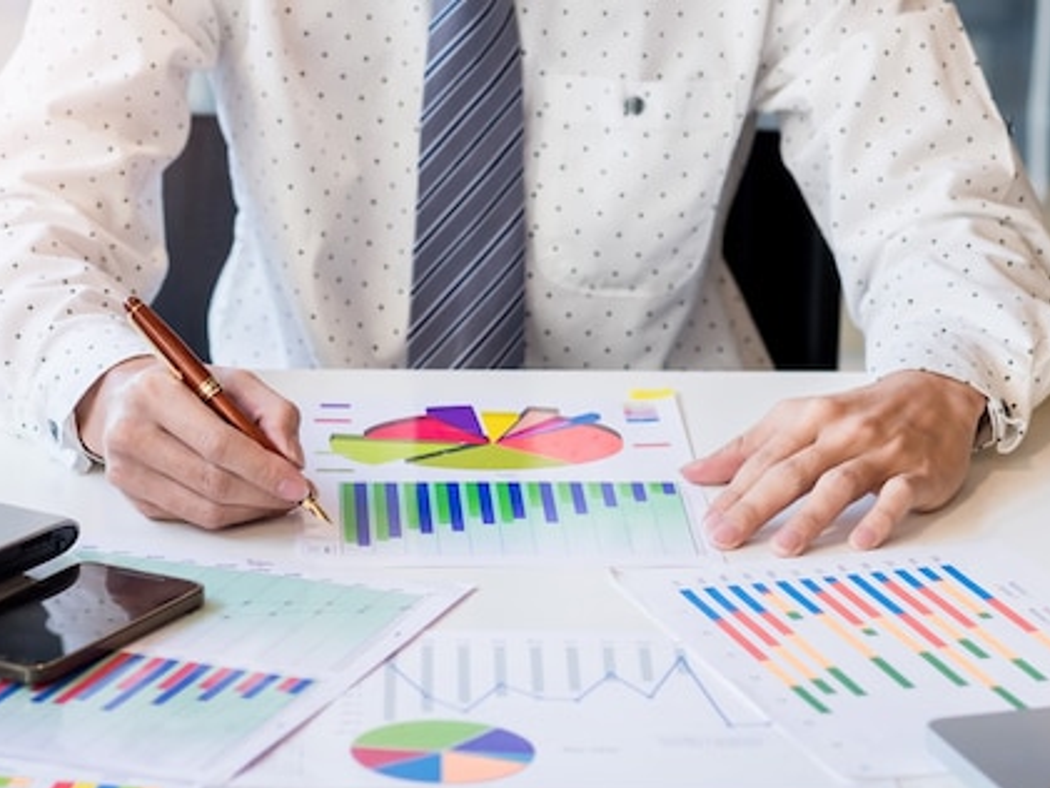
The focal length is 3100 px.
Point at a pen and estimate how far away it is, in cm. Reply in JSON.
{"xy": [205, 385], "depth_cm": 141.4}
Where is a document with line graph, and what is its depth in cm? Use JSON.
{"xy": [544, 721], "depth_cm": 116.3}
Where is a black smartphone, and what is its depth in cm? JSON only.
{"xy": [58, 622], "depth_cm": 123.0}
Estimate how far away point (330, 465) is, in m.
1.464
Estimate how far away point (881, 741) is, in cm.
114.8
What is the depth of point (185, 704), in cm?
117.3
